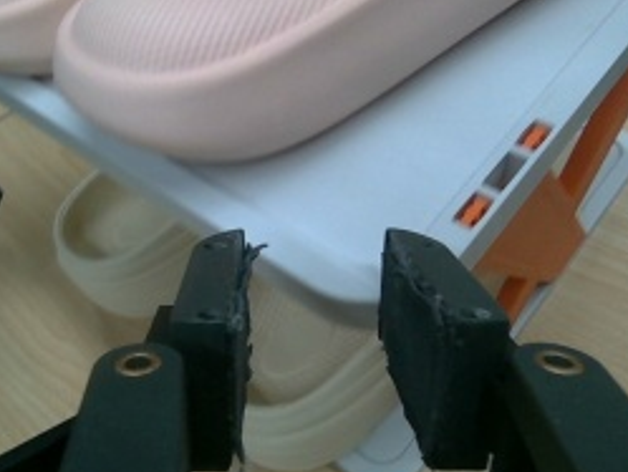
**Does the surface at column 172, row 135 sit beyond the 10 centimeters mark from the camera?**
yes

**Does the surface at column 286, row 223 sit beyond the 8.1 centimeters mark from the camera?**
yes

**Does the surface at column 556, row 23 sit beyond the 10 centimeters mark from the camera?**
yes

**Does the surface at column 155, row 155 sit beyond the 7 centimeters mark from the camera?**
yes

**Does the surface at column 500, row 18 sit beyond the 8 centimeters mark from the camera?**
yes

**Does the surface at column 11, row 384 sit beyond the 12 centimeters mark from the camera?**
yes

